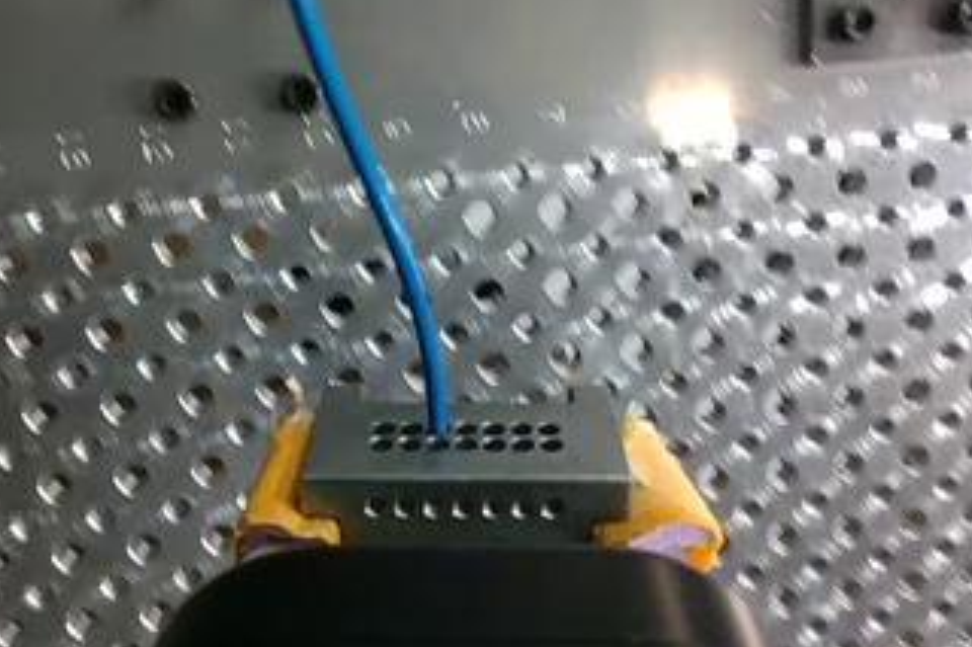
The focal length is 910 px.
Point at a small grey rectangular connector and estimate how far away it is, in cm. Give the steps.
Pixel: (508, 481)
Opposite edges: (305, 466), (627, 466)
Apparent size = 627 - 305 = 322 px
True size ≈ 4.1 cm
Distance = focal length * true size / apparent size = 910 * 4.1 / 322 = 11.6 cm
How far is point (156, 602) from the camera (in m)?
0.258
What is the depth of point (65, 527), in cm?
24.8
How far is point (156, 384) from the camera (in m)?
0.242
